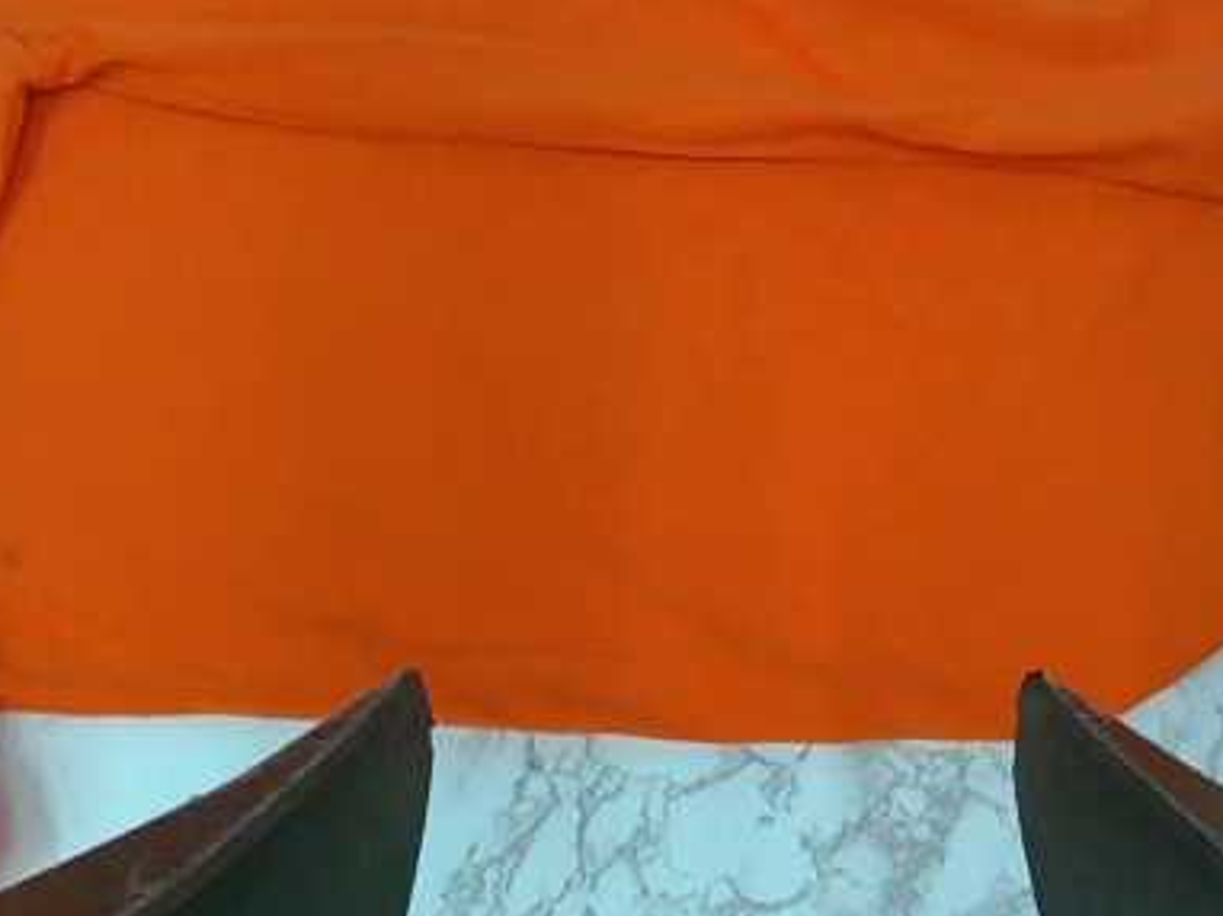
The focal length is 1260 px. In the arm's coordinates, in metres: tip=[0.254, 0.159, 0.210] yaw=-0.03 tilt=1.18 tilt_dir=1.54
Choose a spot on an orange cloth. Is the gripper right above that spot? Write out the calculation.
Orange cloth: at (286, 277)
Where the gripper would land: (729, 844)
Gap right in the picture: about -0.134 m
Gap up in the picture: about 0.169 m
Picture right, in the arm's axes = (cos(yaw), sin(yaw)) = (cos(-0.03), sin(-0.03)) = (1.000, -0.030)
Picture up, in the arm's axes = (-sin(yaw), cos(yaw)) = (0.030, 1.000)
Move = gap right * picture right + gap up * picture up = -0.134 * (1.000, -0.030) + 0.169 * (0.030, 1.000) = (-0.129, 0.173) m
Target = tip + move = (0.254, 0.159) + (-0.129, 0.173) = (0.125, 0.332) m
Distance to move = sqrt((-0.129)^2 + 0.173^2) = 0.216 m
Lined up (within 0.02 m)? 0.216 >= 0.02, so no
